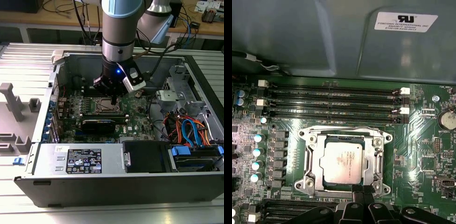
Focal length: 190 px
Find the depth of the cpu cover @ (312,158).
approximately 19.5 cm
From the camera's viewpoint, is the coin battery @ (448,120) closer in than pixel (361,209)? Yes or no?
no
which is nearer, pixel (361,60) or the thin metal lever @ (357,127)
pixel (361,60)
